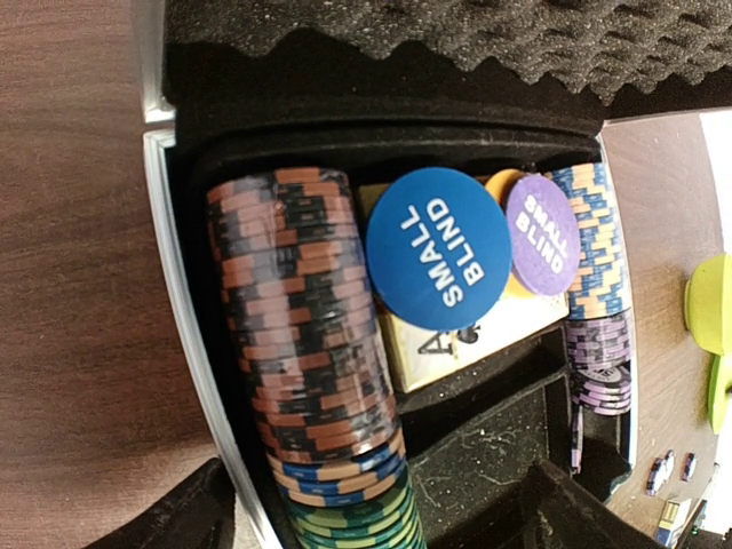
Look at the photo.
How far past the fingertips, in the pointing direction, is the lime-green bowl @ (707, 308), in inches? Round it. 7
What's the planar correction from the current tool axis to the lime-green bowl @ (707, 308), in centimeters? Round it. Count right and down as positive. +32, +5
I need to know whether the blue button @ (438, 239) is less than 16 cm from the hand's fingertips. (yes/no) Yes
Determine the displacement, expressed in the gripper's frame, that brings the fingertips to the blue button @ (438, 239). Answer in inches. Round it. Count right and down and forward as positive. +1, -2, +1
